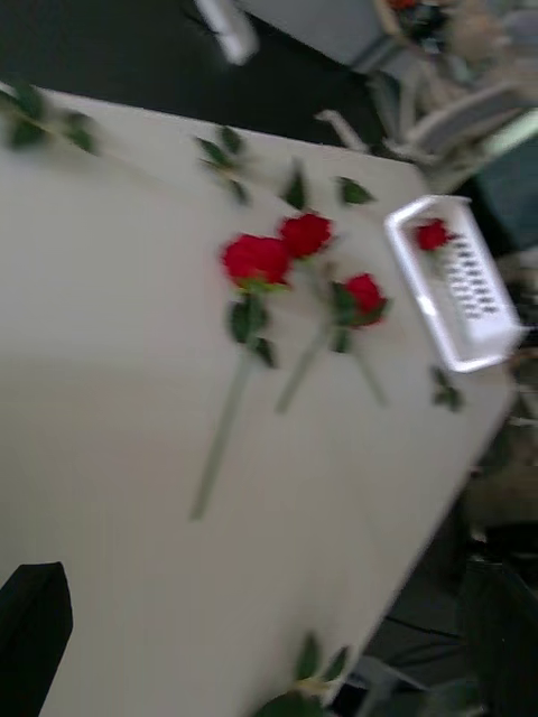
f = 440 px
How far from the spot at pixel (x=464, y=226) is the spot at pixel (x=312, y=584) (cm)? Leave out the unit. 92.6
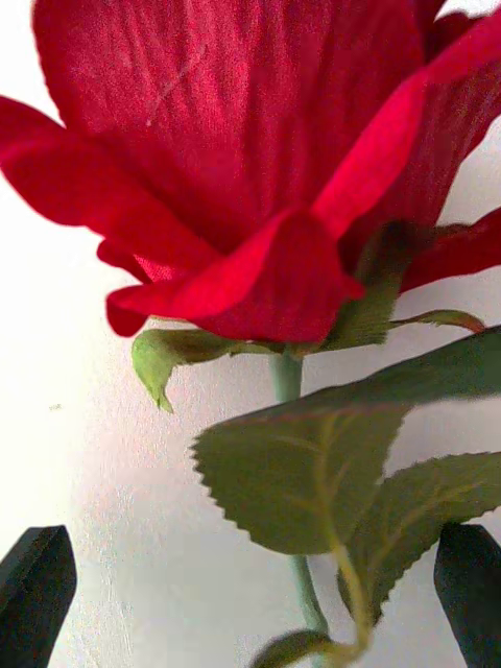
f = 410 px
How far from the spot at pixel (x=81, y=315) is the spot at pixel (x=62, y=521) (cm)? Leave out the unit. 5.9
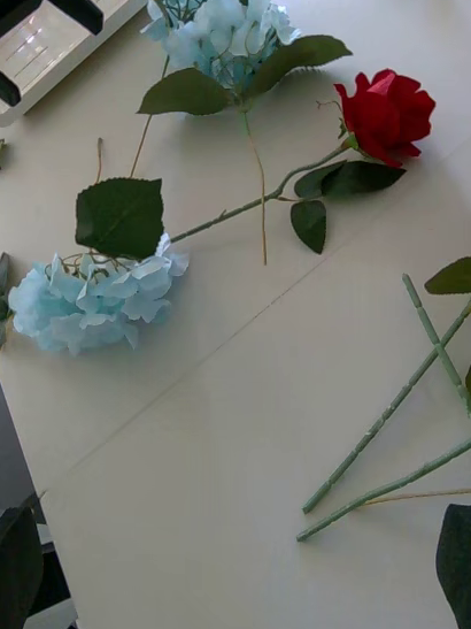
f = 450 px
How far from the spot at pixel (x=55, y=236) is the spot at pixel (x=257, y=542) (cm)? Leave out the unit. 41.8
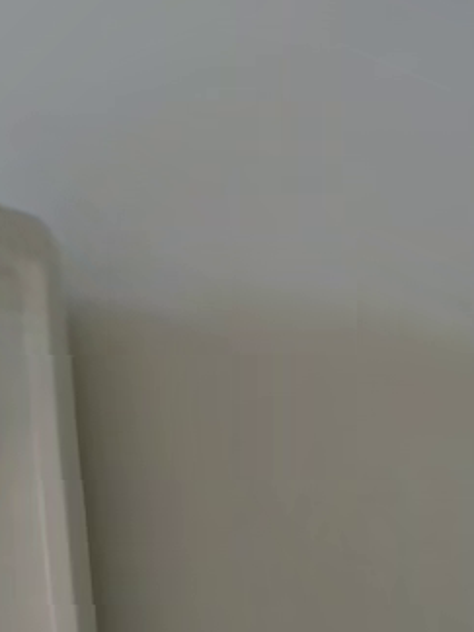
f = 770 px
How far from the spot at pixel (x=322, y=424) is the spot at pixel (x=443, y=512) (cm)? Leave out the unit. 7.6
